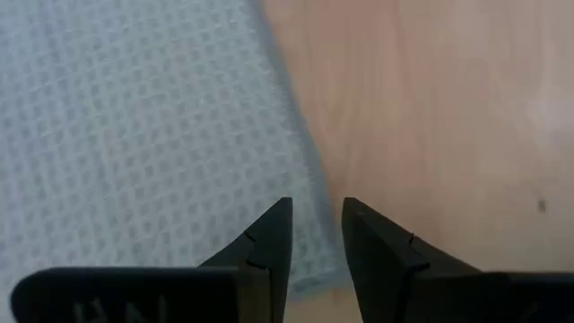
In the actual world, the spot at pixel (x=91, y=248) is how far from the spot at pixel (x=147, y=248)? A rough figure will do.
roughly 24 mm
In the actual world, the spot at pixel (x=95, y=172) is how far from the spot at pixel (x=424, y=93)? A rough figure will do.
roughly 148 mm
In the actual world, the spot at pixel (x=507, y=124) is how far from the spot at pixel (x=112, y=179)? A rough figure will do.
roughly 172 mm
